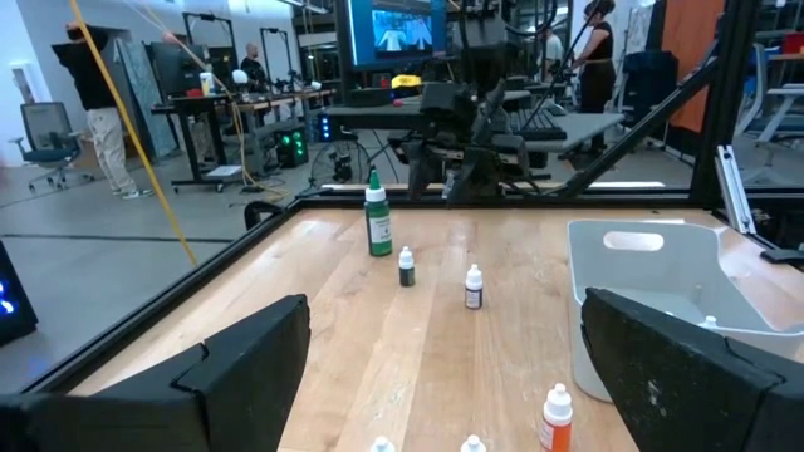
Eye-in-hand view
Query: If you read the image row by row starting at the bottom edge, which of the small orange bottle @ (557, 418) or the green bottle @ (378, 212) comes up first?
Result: the small orange bottle
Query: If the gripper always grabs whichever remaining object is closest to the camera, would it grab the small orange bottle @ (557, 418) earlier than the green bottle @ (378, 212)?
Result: yes
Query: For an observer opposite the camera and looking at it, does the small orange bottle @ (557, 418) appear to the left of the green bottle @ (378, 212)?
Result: yes
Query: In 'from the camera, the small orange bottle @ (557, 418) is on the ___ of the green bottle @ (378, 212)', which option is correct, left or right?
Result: right
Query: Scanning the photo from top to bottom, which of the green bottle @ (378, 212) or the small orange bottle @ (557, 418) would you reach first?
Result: the green bottle
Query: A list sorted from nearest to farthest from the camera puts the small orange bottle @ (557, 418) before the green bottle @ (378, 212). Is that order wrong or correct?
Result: correct
